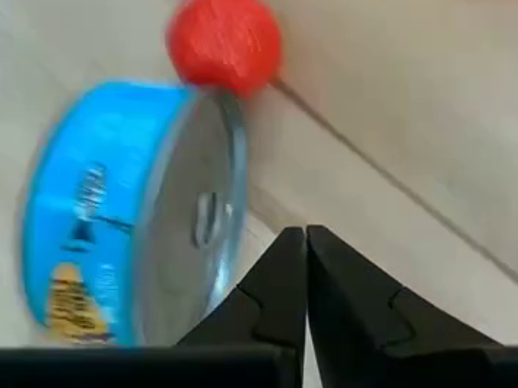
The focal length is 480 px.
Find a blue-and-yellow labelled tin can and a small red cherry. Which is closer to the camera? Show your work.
Blue-and-yellow labelled tin can: at (133, 212), depth: about 10.5 cm
Small red cherry: at (223, 38), depth: about 14.5 cm
Comparison: 10.5 < 14.5
Closer to the camera: blue-and-yellow labelled tin can
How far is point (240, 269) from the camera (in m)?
0.19
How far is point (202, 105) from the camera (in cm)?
12.9
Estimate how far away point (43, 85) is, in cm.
19.6
